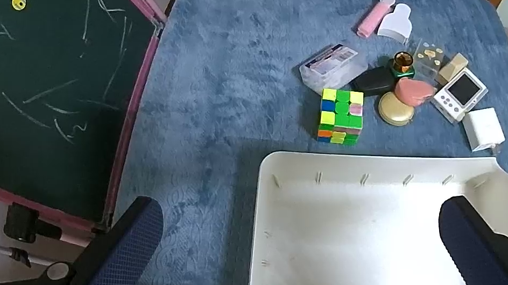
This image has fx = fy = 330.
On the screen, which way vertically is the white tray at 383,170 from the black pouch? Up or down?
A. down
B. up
A. down
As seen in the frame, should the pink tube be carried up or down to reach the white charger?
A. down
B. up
A. down
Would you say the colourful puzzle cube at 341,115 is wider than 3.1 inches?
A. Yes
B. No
B. No
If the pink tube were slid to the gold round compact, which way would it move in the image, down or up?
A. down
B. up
A. down
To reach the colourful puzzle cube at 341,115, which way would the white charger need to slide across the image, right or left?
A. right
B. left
B. left
